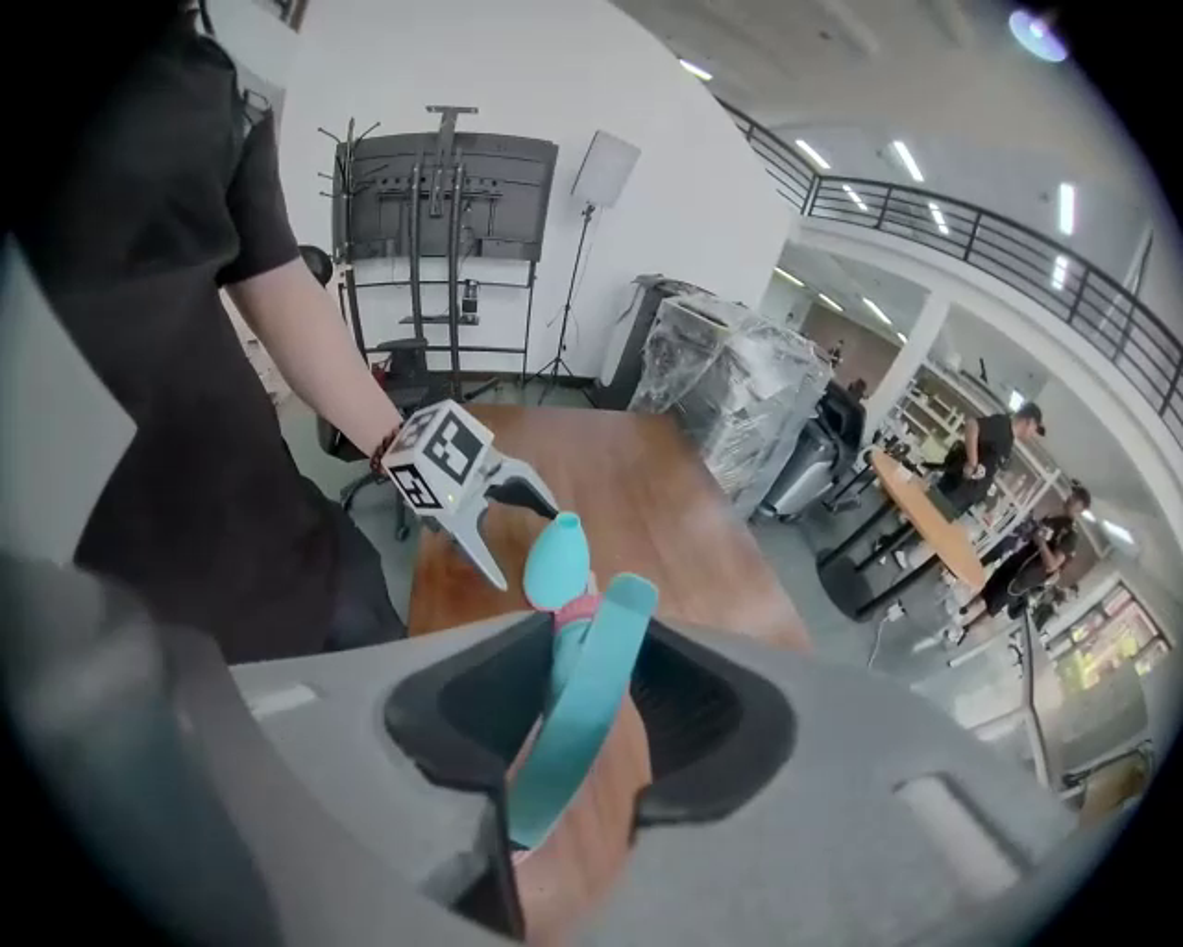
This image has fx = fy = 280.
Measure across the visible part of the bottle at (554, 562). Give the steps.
True span ~ 7.1 cm
Opposite edges: (525, 562), (588, 562)
Span in pixels = 588 - 525 = 63 px
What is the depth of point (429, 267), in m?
1.20
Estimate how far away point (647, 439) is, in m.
0.67
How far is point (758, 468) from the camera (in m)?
1.06
